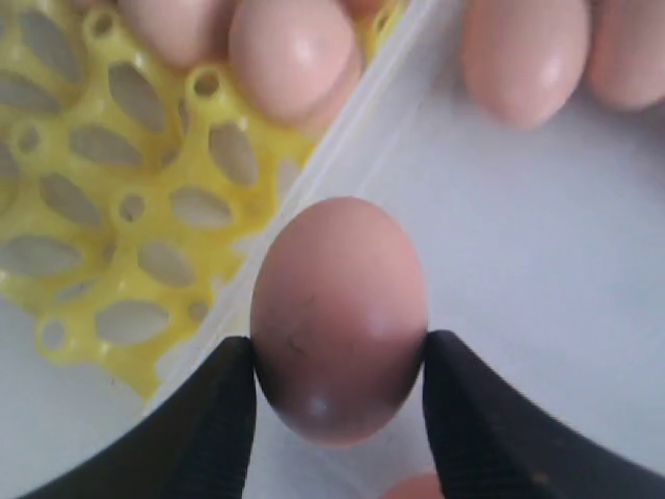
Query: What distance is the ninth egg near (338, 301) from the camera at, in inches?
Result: 4.1
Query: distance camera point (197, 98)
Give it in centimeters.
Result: 18.1
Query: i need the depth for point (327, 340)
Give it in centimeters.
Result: 10.3
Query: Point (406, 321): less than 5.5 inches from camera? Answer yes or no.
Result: Yes
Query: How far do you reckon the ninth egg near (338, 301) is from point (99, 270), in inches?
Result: 5.6
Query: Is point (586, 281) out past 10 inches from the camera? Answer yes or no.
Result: No
